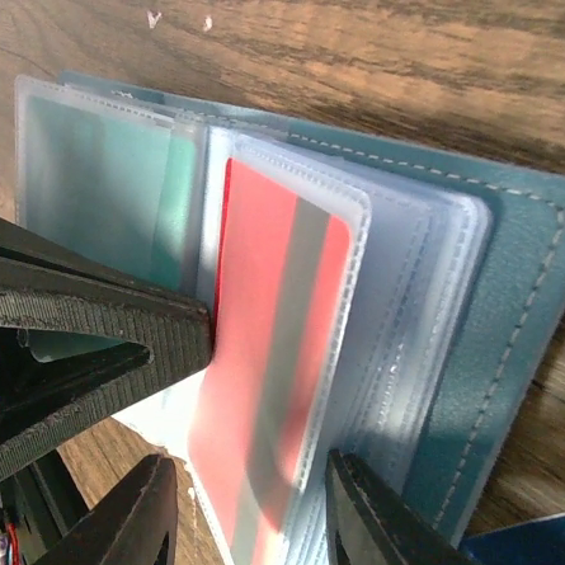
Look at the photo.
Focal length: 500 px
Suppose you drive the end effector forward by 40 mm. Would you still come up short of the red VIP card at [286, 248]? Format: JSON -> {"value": false}
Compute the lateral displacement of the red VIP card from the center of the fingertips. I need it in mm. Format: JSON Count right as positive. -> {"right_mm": 6}
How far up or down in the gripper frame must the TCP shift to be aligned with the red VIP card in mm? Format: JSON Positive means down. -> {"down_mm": -41}
